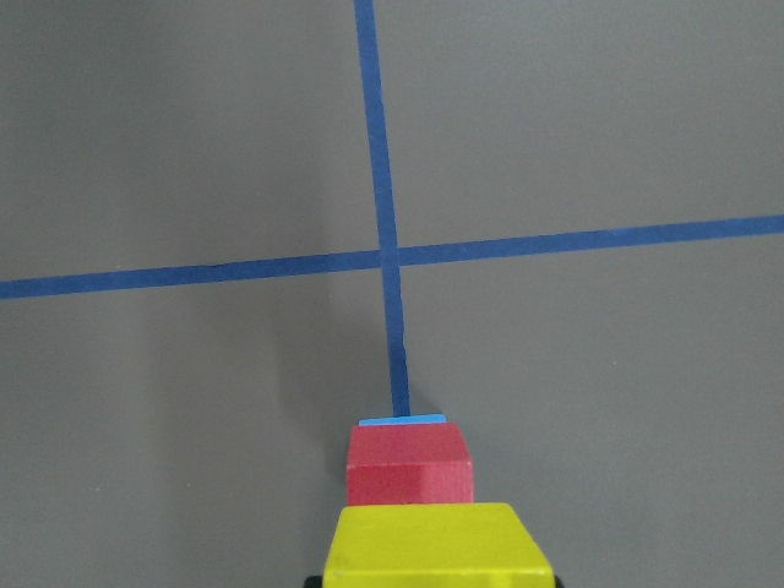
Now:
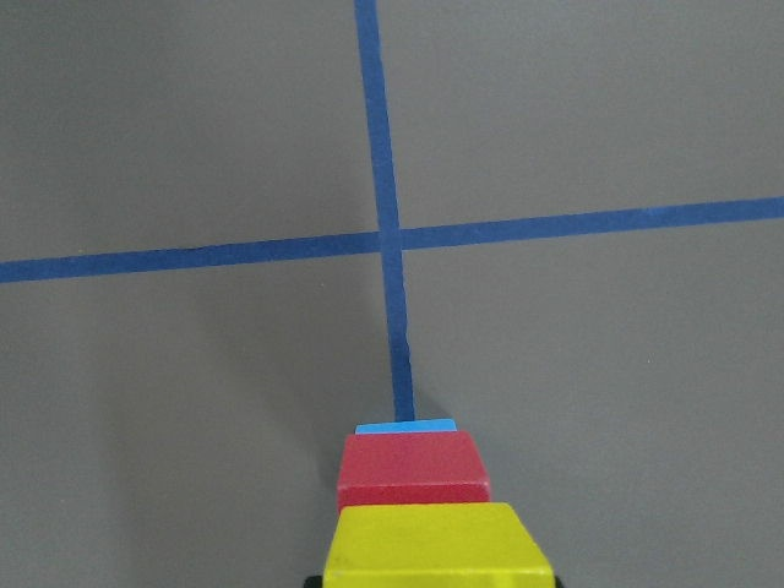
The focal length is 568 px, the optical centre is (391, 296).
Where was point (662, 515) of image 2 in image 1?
[630, 499]
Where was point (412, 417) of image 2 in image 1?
[407, 412]
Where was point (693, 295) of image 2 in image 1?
[654, 305]
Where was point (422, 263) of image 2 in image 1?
[417, 278]
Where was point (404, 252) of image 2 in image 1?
[402, 268]
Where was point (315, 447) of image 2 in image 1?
[323, 440]
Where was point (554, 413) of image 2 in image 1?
[533, 409]
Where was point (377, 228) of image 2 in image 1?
[378, 247]
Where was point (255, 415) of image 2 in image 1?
[270, 412]
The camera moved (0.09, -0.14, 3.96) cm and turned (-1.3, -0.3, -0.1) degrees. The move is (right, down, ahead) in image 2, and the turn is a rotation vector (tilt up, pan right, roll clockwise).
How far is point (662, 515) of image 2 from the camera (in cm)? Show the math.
Match in image 1: (630, 499)
Lens distortion: small
With the camera's turn undone = (630, 499) rotated by (1.3, 0.3, 0.1) degrees = (631, 485)
Parallax in x = 631 - 662 = -31 px
Pixels from centre = 631 - 391 = 240 px
Depth = (focal length * move right - pixels from centre * move ahead) / parallax = (568 * 0.09 - 240 * 3.96) / (-31) = (51.12 - 950.4) / (-31) = -899.28 / (-31) = 29.0 cm
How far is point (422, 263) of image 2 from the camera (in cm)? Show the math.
Match in image 1: (417, 278)
Lens distortion: small
With the camera's turn undone = (417, 278) rotated by (1.3, 0.3, 0.1) degrees = (420, 265)
Parallax in x = 420 - 422 = -2 px, too small to triangulate
Depth by eye: about 27.3 cm
